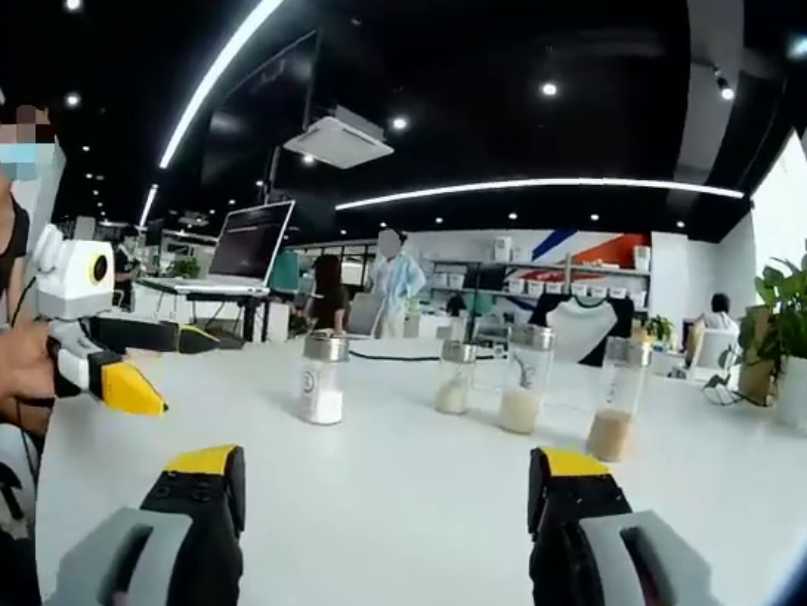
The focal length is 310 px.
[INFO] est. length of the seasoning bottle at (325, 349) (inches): 3.6
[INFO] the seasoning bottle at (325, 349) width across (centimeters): 3.7
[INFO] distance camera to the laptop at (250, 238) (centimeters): 80.3
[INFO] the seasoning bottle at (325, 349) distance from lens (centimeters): 28.5
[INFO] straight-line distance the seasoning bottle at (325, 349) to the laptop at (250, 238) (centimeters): 65.7
